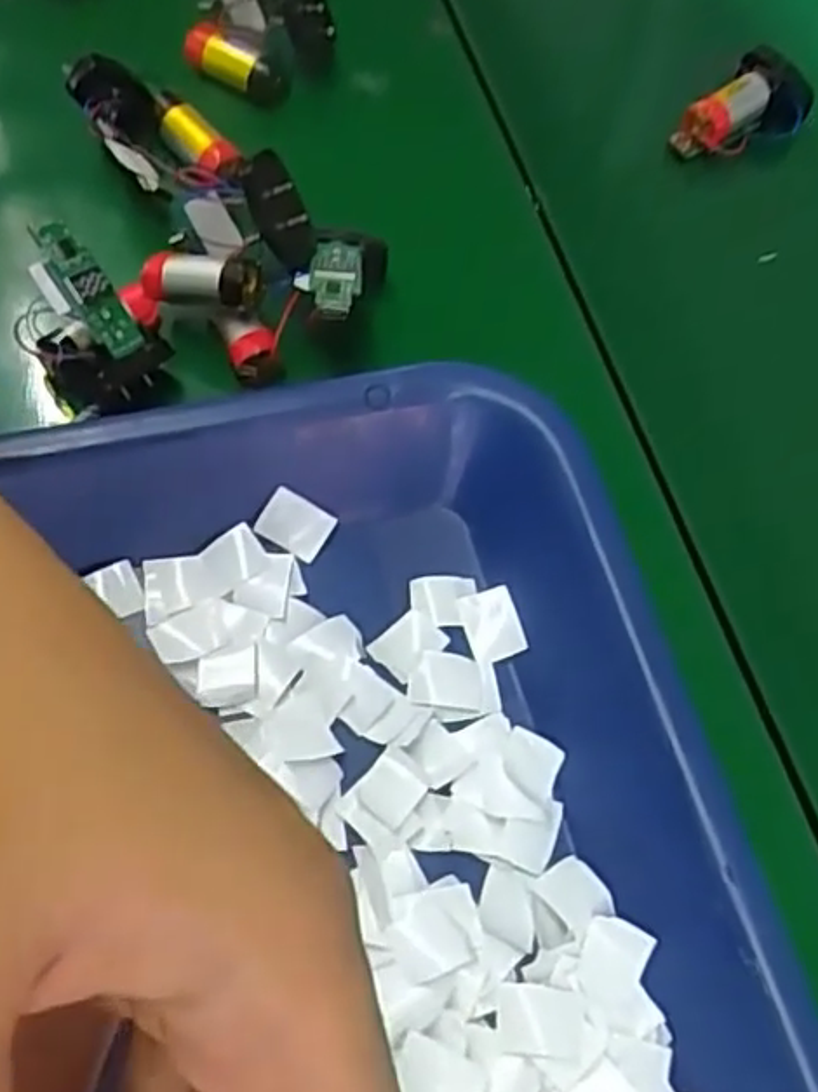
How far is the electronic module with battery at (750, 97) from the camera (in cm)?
36.2
